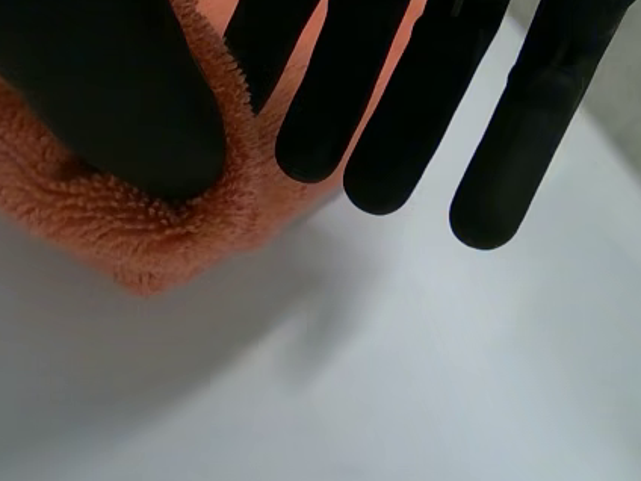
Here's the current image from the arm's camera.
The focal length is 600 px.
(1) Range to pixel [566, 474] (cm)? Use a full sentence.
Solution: In camera coordinates, pixel [566, 474] has a depth of 23.0 centimetres.
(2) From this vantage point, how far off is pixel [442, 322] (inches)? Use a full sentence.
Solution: In camera coordinates, pixel [442, 322] has a depth of 9.0 inches.
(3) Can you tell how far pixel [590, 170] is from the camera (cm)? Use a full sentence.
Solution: The distance from the camera to pixel [590, 170] is 48.8 centimetres.
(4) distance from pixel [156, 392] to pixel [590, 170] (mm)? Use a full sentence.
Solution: distance from pixel [156, 392] to pixel [590, 170] is roughly 444 millimetres
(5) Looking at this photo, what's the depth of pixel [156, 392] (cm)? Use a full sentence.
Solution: From the viewpoint of this photo, pixel [156, 392] is 13.7 centimetres away.
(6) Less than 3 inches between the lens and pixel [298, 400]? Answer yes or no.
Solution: no
